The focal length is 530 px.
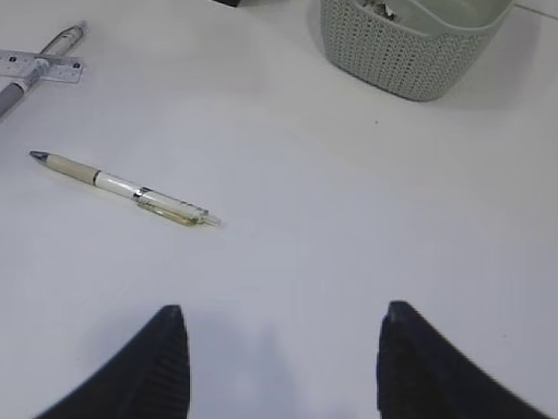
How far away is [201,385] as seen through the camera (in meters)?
0.326

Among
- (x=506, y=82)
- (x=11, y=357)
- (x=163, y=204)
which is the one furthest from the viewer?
(x=506, y=82)

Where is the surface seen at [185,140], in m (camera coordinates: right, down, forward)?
(-0.075, -0.056, 0.430)

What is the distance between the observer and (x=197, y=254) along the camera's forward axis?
373 mm

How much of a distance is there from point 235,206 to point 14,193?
6.12 inches

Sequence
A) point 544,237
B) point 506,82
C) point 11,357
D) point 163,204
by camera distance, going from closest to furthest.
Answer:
point 11,357 → point 163,204 → point 544,237 → point 506,82

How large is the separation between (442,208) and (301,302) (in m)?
0.142

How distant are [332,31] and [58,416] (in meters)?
0.436

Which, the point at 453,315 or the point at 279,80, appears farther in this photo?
the point at 279,80

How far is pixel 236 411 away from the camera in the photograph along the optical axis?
1.048 ft

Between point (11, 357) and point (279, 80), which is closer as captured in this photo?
point (11, 357)

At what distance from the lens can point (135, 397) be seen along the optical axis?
8.2 cm

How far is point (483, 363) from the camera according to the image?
1.154 feet

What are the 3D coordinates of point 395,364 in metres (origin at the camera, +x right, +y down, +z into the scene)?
(0.023, 0.030, 0.104)

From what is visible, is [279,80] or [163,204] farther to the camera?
[279,80]

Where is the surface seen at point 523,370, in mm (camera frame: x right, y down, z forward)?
(160, 106, 352)

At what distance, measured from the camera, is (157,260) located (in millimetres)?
368

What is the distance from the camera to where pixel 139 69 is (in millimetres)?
469

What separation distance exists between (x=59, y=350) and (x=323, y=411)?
16.4cm

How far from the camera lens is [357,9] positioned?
1.401 feet

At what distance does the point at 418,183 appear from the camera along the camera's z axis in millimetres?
431

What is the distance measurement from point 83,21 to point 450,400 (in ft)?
1.656

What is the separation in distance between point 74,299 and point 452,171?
0.996 ft
